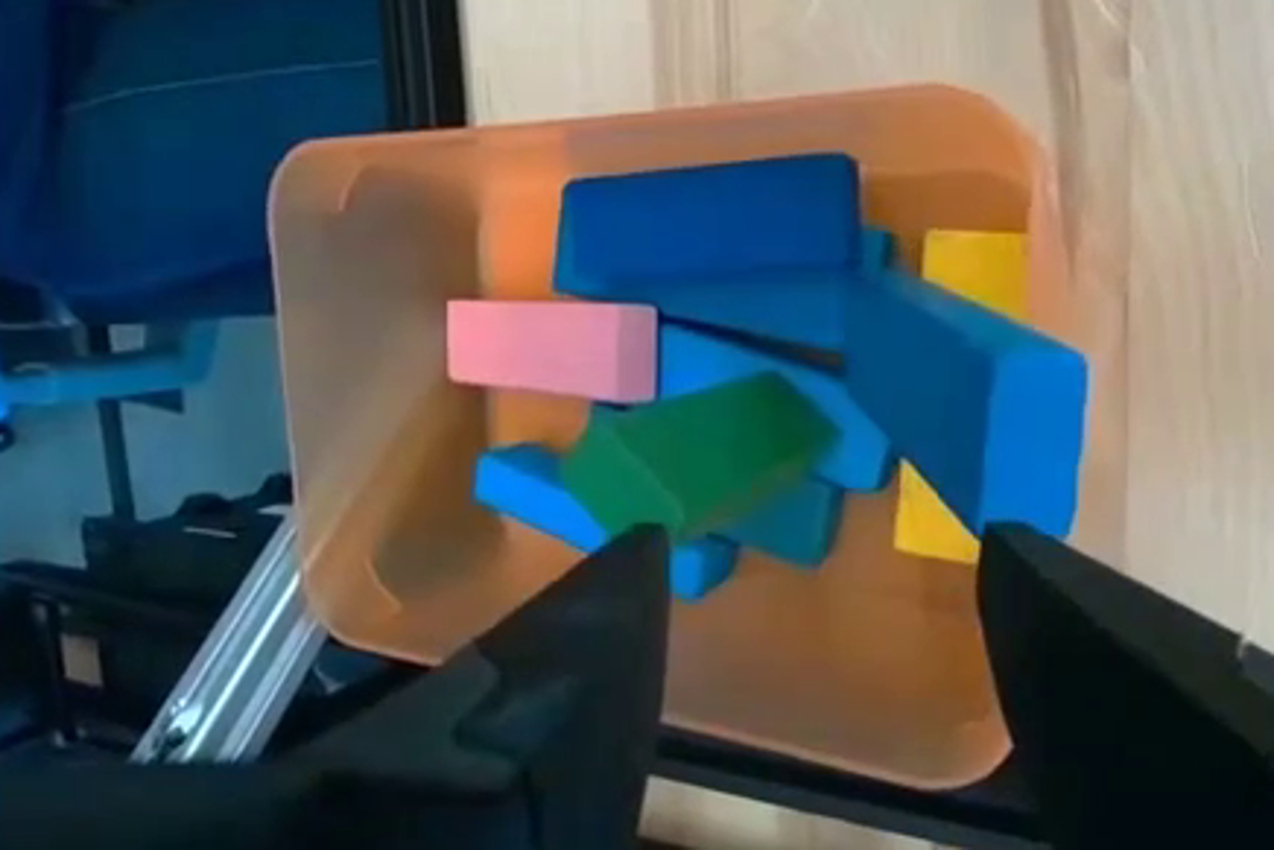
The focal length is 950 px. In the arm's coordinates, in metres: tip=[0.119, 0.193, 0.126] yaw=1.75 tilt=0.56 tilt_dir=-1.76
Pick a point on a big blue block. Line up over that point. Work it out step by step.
Big blue block: pixel (968, 407)
Spot straight below the gripper: (951, 489)
Offset right in the image ≈ 0.002 m
Offset up in the image ≈ 0.013 m
Image right, in the arm's axes = (cos(yaw), sin(yaw)) = (cos(1.75), sin(1.75)) = (-0.178, 0.984)
Image up, in the arm's axes = (-sin(yaw), cos(yaw)) = (-0.984, -0.178)
Move = offset right · image right + offset up · image up = 0.002 · (-0.178, 0.984) + 0.013 · (-0.984, -0.178) = (-0.013, 0.000) m
Goal = tip + move = (0.119, 0.193) + (-0.013, 0.000) = (0.106, 0.193) m
Length of the move = √((-0.013)² + 0.000²) = 0.013 m
Lined up to begin with (within 0.02 m)? 0.013 < 0.02, so yes
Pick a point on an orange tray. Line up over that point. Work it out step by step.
Orange tray: pixel (357, 346)
Spot straight below the gripper: (951, 489)
Offset right in the image ≈ -0.172 m
Offset up in the image ≈ 0.011 m
Image right, in the arm's axes = (cos(yaw), sin(yaw)) = (cos(1.75), sin(1.75)) = (-0.178, 0.984)
Image up, in the arm's axes = (-sin(yaw), cos(yaw)) = (-0.984, -0.178)
Move = offset right · image right + offset up · image up = -0.172 · (-0.178, 0.984) + 0.011 · (-0.984, -0.178) = (0.020, -0.171) m
Goal = tip + move = (0.119, 0.193) + (0.020, -0.171) = (0.139, 0.022) m
Length of the move = √(0.020² + (-0.171)²) = 0.172 m
Lined up to begin with (within 0.02 m)? 0.172 ≥ 0.02, so no
